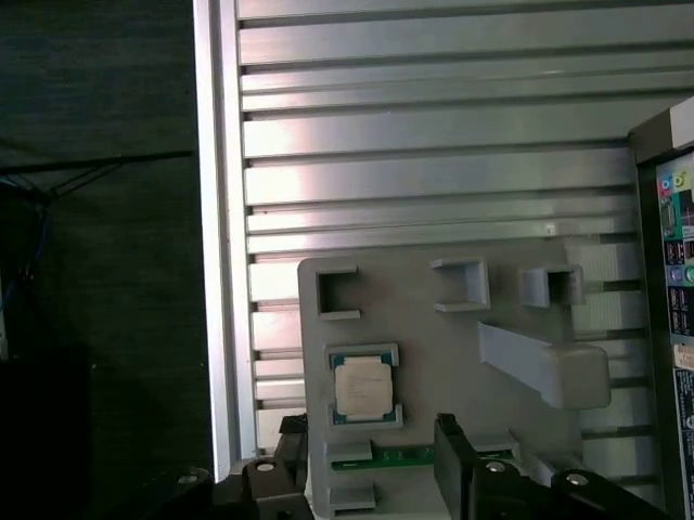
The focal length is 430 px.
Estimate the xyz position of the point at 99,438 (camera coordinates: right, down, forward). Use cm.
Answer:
(-68.0, 48.2, 117.9)

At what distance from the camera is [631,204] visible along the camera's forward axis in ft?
1.159

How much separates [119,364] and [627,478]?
1.207 metres

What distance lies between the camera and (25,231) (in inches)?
45.69

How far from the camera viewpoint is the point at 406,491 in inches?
13.37

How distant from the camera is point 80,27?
125.6 centimetres

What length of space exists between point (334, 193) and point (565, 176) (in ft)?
0.630

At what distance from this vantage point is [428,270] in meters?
0.347

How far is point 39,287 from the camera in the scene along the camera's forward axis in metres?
1.206

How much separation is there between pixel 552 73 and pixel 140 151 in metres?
1.173

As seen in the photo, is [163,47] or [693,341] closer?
[693,341]

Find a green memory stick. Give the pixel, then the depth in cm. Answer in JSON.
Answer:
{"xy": [380, 458], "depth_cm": 32.5}

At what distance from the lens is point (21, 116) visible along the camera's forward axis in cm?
124.4

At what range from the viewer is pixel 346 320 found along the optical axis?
1.135 ft

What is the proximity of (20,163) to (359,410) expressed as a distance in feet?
4.530

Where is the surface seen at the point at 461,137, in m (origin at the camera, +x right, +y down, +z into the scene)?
(0.097, -0.106, 0.357)

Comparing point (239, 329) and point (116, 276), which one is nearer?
point (239, 329)

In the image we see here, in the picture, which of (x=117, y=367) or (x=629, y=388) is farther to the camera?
(x=117, y=367)
